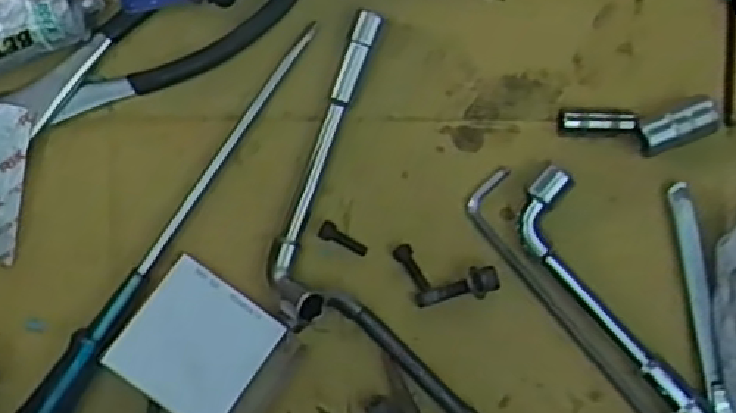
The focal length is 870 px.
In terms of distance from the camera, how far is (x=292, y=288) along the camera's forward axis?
0.43 metres

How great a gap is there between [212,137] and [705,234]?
0.850 feet

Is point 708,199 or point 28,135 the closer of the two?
point 28,135

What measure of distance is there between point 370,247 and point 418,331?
1.99 inches

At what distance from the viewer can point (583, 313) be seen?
1.495ft

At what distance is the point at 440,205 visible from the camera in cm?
45.0

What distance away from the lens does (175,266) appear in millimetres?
432

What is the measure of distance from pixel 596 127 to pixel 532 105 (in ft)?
0.11

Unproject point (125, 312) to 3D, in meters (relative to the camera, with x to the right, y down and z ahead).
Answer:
(-0.118, 0.052, 0.423)

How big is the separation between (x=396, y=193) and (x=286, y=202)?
57mm

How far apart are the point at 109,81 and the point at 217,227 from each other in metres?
0.09

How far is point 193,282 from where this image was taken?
430 millimetres

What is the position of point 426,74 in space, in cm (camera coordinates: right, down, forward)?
(3.0, -6.8, 45.1)

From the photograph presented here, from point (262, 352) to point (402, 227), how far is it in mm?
95

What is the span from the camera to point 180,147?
1.433 feet

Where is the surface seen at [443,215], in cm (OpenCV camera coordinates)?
(3.9, 0.5, 45.0)

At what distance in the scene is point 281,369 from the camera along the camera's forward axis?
435 mm

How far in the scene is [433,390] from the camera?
0.44m

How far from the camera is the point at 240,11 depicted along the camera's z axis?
43.6 cm
